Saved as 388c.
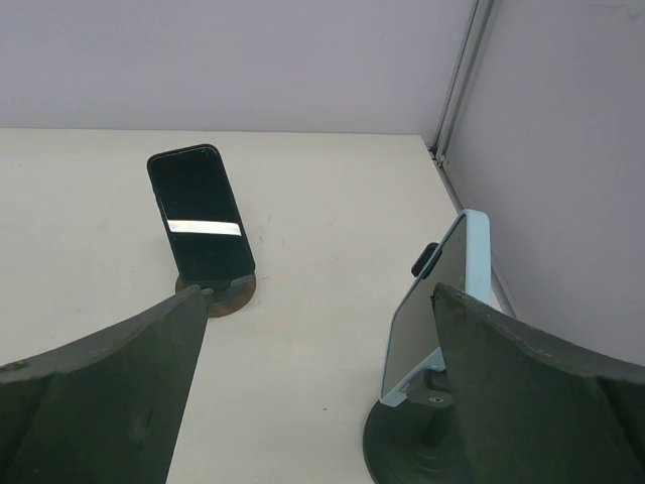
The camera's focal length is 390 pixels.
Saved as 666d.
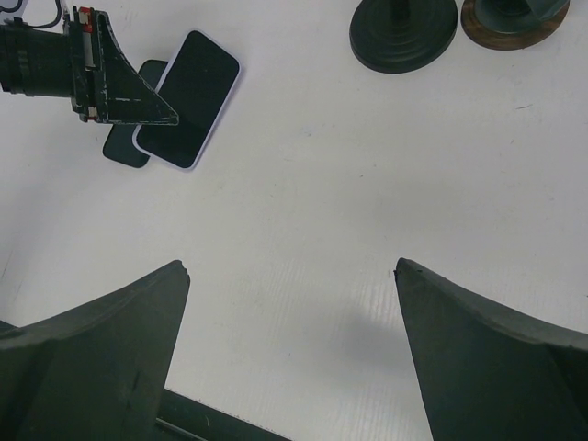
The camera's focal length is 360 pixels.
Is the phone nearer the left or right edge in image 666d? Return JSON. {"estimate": "left"}
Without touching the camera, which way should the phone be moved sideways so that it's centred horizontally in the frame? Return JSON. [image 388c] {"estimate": "right"}
